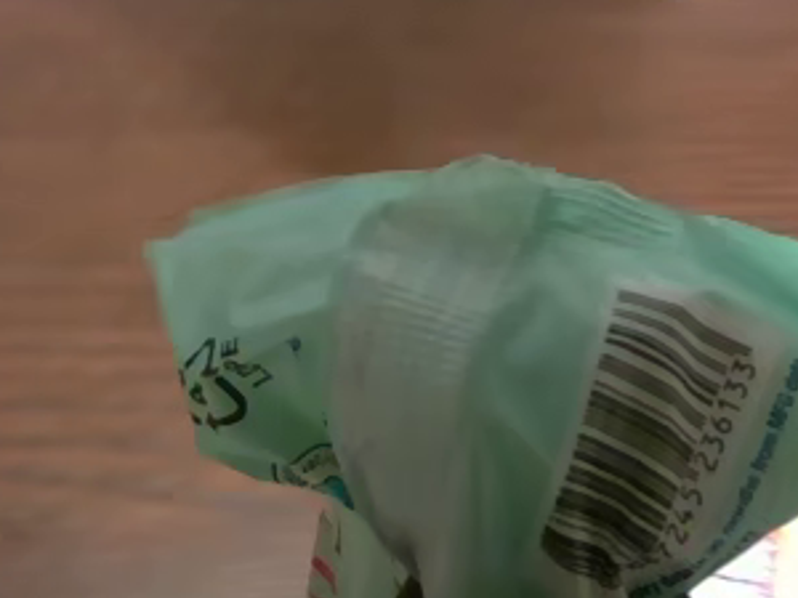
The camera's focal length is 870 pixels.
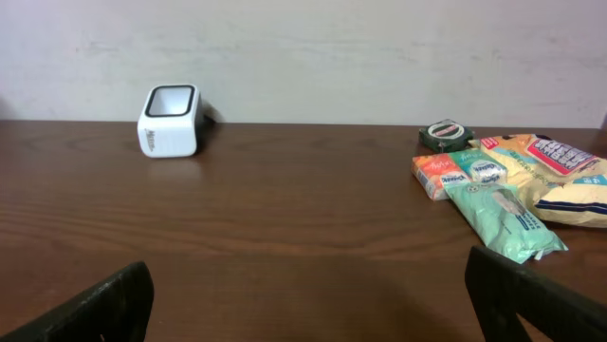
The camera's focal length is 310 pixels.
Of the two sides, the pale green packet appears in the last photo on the right.
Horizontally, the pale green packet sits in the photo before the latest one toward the right.
